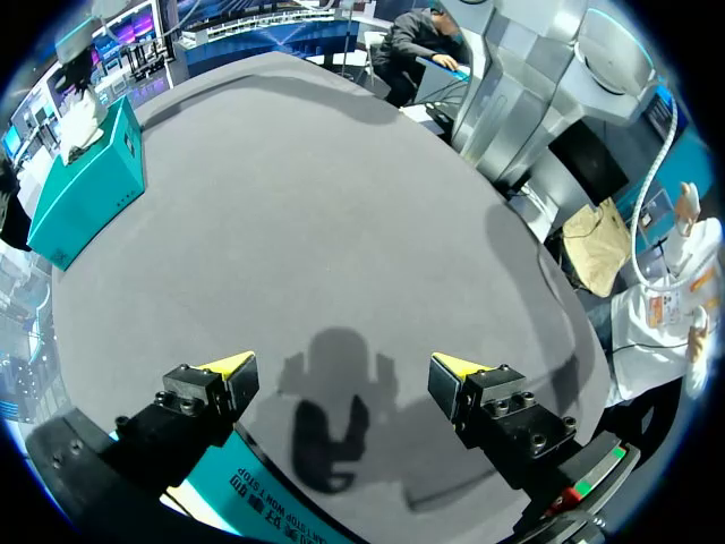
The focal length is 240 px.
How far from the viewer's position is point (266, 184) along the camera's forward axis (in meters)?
0.352

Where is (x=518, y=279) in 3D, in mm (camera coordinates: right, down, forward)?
(285, 13, 350)

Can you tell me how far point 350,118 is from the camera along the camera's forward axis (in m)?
0.453

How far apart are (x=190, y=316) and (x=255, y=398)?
0.443 ft

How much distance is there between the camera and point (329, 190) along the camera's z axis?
14.20 inches

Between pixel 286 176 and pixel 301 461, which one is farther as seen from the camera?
pixel 286 176

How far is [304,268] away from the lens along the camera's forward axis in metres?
0.306

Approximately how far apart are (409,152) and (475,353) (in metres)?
0.382

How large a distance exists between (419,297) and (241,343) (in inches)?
9.28

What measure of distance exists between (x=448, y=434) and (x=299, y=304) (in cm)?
26.0

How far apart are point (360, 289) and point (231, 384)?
237 mm

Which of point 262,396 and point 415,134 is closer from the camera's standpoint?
point 262,396

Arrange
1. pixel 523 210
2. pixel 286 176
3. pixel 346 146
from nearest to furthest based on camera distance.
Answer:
pixel 286 176 < pixel 346 146 < pixel 523 210

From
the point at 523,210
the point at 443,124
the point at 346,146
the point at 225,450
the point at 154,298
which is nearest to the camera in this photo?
the point at 225,450

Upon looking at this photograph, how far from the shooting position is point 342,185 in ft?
1.211

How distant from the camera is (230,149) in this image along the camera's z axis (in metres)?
0.377

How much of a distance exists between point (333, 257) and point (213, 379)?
0.844 ft

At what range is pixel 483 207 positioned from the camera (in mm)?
400

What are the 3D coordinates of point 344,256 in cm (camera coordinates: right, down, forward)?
(-1.4, -2.0, 32.0)

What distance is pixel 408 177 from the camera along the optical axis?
15.69 inches

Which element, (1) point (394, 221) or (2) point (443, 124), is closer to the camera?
(1) point (394, 221)

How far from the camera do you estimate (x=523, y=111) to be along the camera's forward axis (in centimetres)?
44.5

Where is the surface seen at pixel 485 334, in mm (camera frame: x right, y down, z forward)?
(189, 92, 304)
